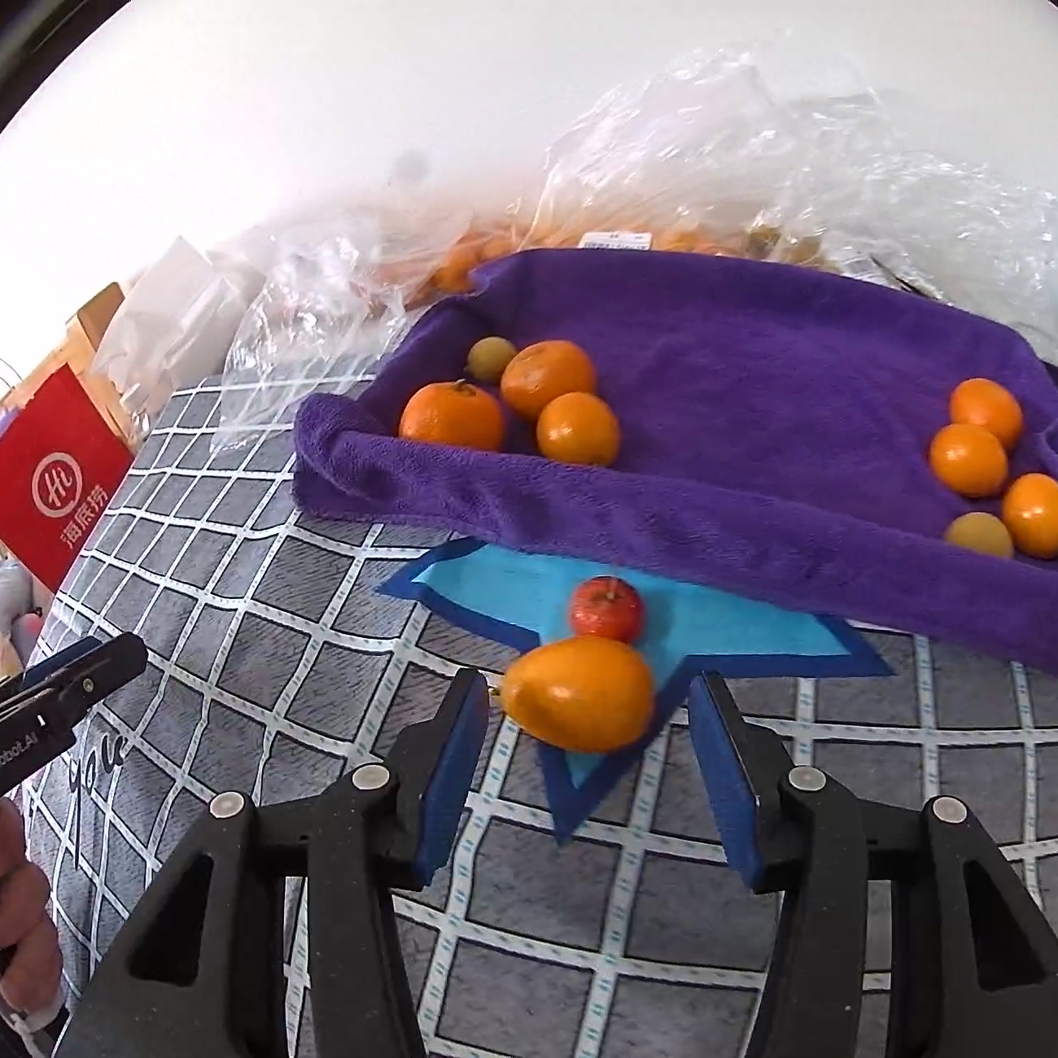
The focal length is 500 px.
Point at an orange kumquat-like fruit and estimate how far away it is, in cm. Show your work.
Pixel: (579, 691)
Edges: (576, 637), (576, 752)
Size in pixels = 752 - 637 = 115 px
True size ~ 3.0 cm
Distance from the camera = focal length * true size / size in pixels = 500 * 3.0 / 115 = 13.0 cm
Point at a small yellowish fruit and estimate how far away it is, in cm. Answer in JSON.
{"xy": [491, 355], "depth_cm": 23.2}
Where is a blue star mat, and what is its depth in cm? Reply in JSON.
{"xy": [742, 636], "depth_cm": 15.1}
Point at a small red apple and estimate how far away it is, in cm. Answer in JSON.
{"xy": [608, 609], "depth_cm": 14.2}
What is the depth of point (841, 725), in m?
0.128
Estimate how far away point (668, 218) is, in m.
0.304
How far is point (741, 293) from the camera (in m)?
0.259
